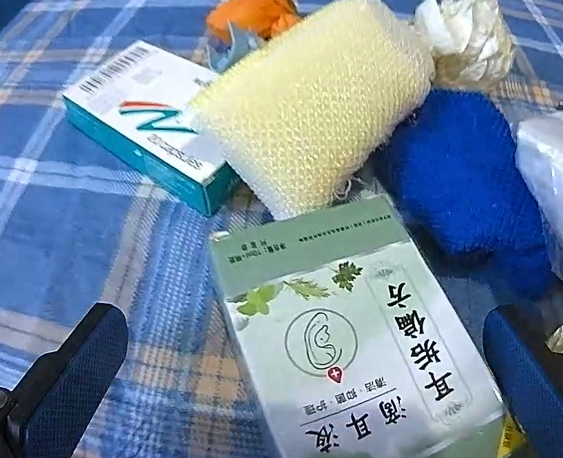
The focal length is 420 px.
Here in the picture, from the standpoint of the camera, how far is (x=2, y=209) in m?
0.151

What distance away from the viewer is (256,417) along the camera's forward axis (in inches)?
4.27

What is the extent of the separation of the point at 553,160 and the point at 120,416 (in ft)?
0.475

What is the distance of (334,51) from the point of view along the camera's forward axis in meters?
0.136

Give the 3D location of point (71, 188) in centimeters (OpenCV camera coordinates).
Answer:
(-8.6, -1.5, 15.8)

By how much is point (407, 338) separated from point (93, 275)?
10.4cm

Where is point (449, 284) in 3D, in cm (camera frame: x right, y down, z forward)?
(5.8, 2.0, 13.9)

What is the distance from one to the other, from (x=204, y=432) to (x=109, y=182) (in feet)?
0.335

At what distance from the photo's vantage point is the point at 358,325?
0.343 feet

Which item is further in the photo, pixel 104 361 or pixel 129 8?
pixel 129 8

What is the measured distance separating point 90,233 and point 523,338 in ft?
0.470

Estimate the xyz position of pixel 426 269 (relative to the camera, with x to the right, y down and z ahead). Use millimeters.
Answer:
(40, 12, 114)

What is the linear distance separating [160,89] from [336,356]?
0.125 metres

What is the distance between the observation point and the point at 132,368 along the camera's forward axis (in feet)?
0.395

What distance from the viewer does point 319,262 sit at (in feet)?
0.375

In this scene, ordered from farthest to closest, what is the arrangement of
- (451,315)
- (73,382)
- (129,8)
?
1. (129,8)
2. (451,315)
3. (73,382)

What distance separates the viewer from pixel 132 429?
0.110m

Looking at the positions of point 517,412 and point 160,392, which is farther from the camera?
point 160,392

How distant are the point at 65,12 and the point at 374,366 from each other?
0.967 feet

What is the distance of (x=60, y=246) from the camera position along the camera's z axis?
0.143m

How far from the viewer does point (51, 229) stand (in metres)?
0.147

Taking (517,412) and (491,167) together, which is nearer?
(517,412)

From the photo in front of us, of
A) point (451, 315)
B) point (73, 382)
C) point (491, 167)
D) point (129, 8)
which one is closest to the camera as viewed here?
point (73, 382)
